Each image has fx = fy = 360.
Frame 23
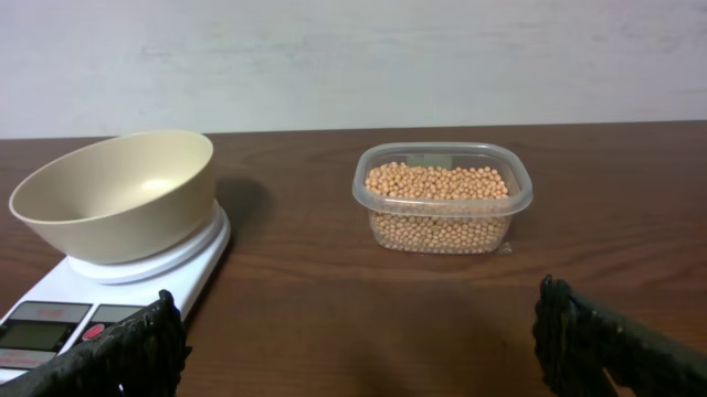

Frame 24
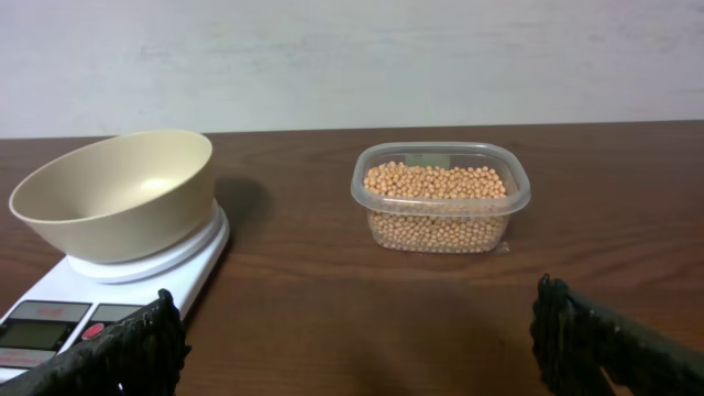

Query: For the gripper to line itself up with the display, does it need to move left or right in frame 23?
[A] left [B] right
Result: [A] left
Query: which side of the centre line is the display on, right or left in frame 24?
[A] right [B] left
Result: [B] left
